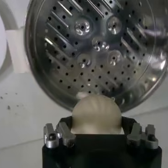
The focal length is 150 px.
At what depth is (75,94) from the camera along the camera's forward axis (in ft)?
1.21

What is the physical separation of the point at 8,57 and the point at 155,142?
46.3 centimetres

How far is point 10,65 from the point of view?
47.4 centimetres

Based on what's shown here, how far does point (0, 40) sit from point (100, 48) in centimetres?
29.0

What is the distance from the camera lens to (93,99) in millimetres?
227

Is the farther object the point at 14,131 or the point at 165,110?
the point at 165,110

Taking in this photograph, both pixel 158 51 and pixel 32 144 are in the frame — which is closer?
pixel 158 51

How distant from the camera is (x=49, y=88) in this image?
0.997ft

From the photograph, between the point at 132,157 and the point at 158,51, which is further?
the point at 158,51

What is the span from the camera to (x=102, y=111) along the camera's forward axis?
215mm

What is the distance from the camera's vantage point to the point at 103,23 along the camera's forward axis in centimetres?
32.9

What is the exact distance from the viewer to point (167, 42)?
31.4cm

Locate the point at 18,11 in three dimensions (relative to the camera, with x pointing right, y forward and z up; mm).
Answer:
(-187, 428, 206)

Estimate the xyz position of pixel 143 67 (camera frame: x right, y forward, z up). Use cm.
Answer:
(15.0, 37.1, 4.1)

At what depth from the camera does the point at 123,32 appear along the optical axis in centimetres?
33.7

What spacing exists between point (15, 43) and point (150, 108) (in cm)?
54.9

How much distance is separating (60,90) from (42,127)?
10.82 inches
